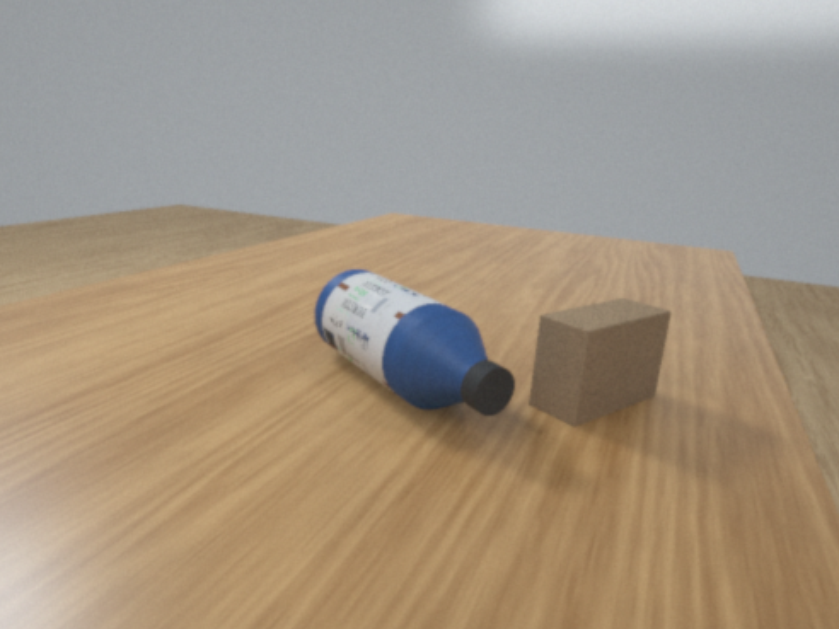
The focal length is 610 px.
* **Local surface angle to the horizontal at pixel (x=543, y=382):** 90°
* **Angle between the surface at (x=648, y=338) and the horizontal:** 90°
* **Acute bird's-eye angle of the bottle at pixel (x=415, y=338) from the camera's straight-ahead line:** 35°
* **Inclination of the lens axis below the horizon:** 17°
